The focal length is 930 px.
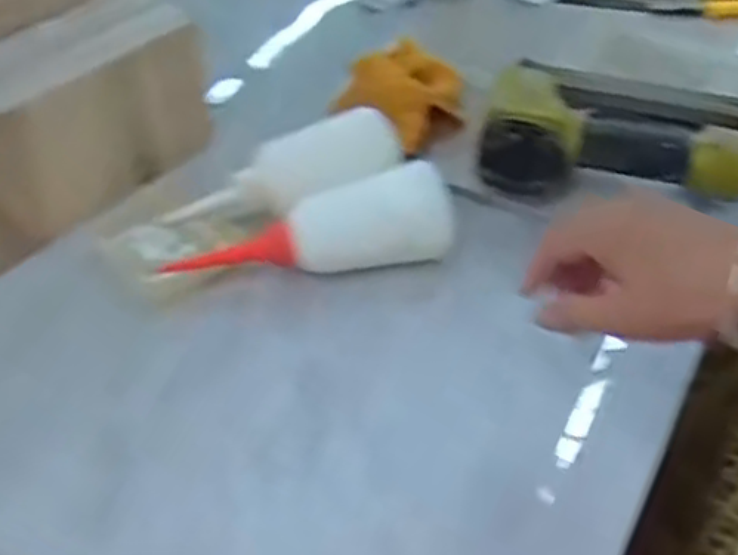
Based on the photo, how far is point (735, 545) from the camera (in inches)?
36.20

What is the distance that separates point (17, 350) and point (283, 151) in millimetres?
208

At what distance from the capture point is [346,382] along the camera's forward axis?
0.56 meters

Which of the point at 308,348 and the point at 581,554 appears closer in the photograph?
the point at 581,554

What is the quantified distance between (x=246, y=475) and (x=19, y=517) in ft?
0.37

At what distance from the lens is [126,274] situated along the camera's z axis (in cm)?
61.5

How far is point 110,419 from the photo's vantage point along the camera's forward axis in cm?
53.0

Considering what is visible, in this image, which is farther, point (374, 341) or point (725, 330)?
point (374, 341)

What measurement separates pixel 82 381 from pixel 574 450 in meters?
0.28

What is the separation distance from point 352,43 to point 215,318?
36.6cm

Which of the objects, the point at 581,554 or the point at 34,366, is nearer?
the point at 581,554

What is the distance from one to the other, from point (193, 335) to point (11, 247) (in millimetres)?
134

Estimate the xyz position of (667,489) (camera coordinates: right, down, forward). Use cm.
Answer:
(31.0, 22.0, 95.3)

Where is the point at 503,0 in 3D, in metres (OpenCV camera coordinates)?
(0.126, -0.259, 0.861)

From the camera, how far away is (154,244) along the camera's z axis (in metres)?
0.64

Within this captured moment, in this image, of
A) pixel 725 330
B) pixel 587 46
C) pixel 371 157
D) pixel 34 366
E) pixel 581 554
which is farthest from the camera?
pixel 587 46

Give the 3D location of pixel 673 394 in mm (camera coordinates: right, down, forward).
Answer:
(179, 69, 539)

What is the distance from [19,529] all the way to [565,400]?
0.30m

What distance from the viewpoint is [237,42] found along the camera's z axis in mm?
867

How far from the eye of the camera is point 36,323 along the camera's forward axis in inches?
22.86

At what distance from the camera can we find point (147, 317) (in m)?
0.59

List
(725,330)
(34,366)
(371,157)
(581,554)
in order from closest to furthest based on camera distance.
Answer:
(725,330) < (581,554) < (34,366) < (371,157)

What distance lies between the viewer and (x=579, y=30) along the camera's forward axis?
0.84 metres
